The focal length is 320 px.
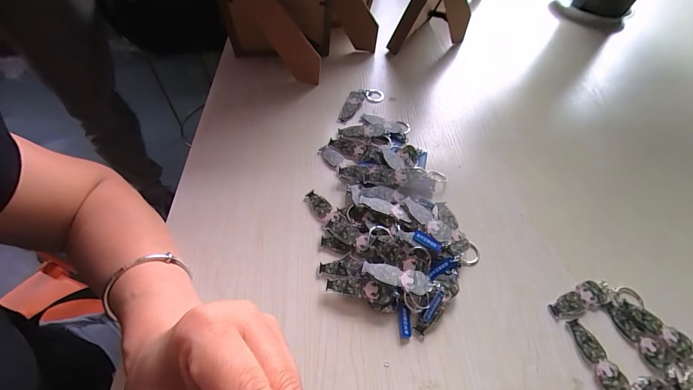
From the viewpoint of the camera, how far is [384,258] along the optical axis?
0.962 feet

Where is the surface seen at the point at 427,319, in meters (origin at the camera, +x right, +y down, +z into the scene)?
(0.070, 0.108, 0.276)

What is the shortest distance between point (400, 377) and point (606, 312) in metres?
0.204

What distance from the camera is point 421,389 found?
0.250 m

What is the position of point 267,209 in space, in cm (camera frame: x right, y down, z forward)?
(-8.6, 1.6, 34.7)

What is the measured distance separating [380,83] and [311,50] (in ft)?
0.385

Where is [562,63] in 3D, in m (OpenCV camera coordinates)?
(0.494, -0.300, 0.730)

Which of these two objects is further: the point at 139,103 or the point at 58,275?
the point at 139,103

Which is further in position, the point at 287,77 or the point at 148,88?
the point at 148,88

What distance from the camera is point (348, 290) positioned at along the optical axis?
28.3cm

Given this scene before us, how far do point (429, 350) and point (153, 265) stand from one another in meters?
0.227

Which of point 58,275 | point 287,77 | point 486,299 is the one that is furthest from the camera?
point 58,275

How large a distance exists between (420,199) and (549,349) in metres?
0.174

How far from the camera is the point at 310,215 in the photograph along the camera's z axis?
0.338 meters

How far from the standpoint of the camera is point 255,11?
40.8 centimetres

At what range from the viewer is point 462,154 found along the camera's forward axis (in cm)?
40.8

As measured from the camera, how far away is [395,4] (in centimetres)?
62.2

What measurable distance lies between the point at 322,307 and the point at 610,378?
0.791 ft

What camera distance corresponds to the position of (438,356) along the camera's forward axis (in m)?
0.264

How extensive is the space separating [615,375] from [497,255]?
126 mm

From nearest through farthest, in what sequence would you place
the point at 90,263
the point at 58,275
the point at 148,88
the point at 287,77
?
the point at 90,263 < the point at 287,77 < the point at 58,275 < the point at 148,88

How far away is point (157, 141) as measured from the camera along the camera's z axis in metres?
1.408

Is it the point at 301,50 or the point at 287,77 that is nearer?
the point at 301,50
